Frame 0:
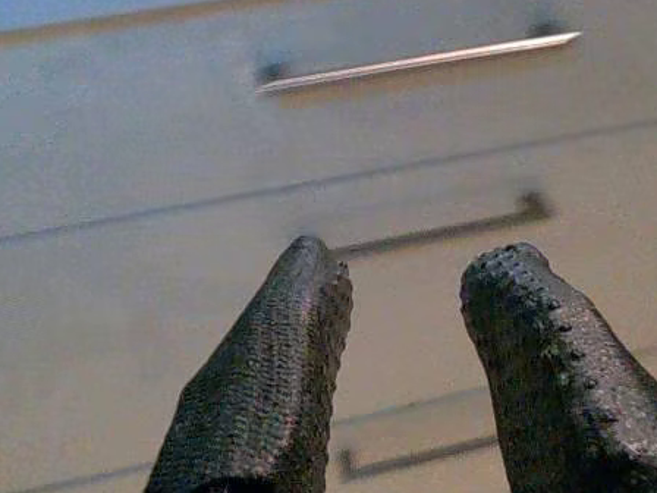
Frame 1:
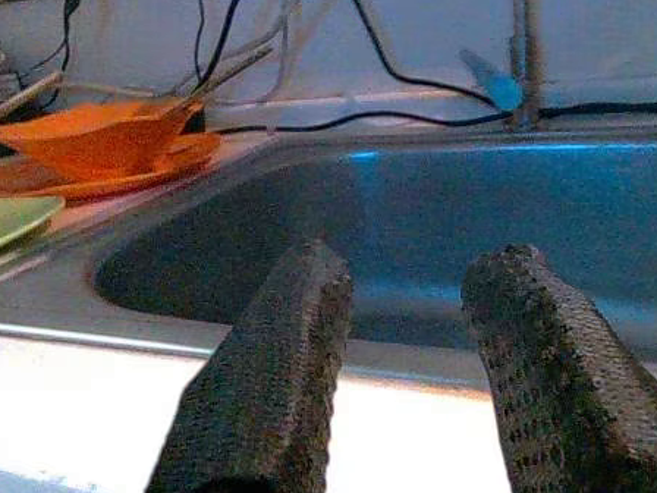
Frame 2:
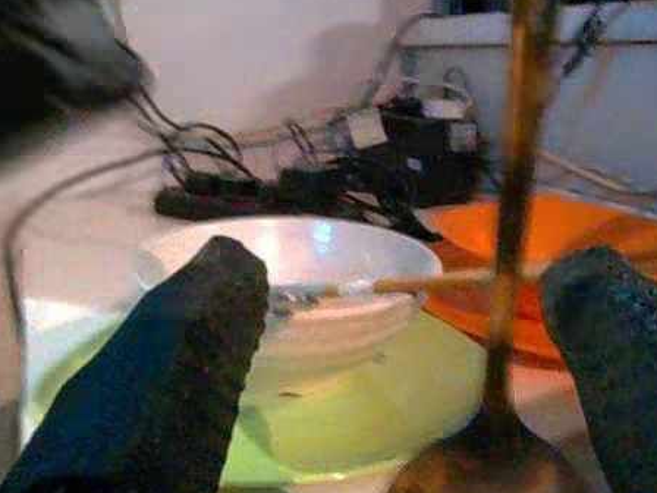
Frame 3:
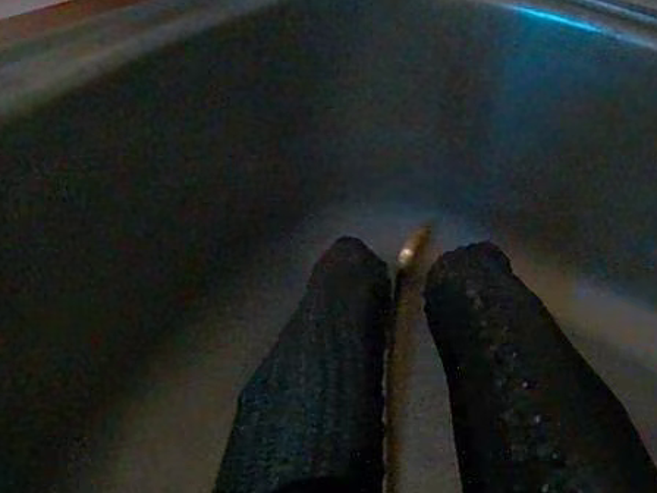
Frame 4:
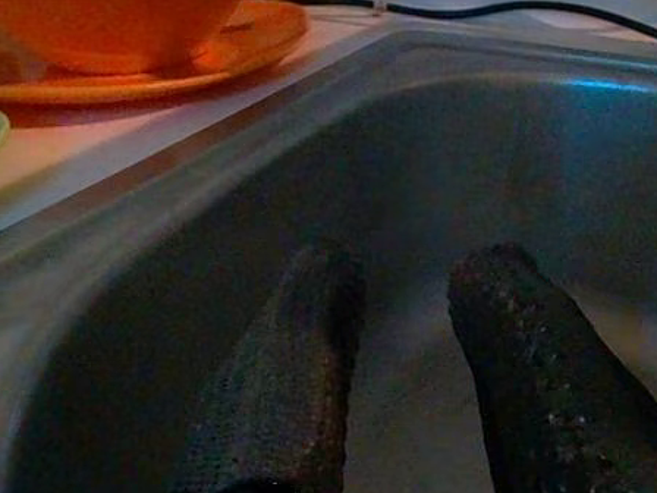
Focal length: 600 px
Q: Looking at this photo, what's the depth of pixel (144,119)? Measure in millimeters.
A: approx. 260 mm
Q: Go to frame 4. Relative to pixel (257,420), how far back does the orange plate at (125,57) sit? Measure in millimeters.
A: approx. 226 mm
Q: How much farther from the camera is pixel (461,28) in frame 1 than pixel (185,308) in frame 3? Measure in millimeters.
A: 290 mm
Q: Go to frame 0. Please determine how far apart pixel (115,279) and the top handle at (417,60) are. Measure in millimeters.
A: approx. 243 mm
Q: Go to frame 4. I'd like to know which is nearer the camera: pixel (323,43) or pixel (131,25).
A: pixel (131,25)
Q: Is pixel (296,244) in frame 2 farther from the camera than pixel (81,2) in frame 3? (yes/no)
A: yes
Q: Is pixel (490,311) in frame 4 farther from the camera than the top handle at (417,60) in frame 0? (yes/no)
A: no
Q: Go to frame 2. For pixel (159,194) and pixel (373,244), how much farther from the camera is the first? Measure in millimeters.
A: approx. 297 mm
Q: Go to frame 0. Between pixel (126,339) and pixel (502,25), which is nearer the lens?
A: pixel (502,25)
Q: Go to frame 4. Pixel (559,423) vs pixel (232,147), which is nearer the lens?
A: pixel (559,423)
